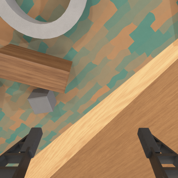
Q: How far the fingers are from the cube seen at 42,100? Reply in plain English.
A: Straight-line range from the fingertips to the cube seen at 42,100: 12.3 centimetres.
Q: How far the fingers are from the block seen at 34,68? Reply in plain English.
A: Straight-line range from the fingertips to the block seen at 34,68: 10.9 centimetres.
